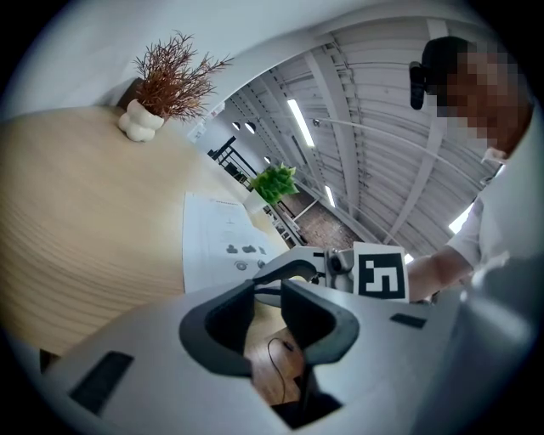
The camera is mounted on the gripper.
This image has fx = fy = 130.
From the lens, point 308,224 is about 4.43 meters away.
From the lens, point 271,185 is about 0.60 meters away.
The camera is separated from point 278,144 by 4.61 meters.
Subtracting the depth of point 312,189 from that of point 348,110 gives -2.88 meters.
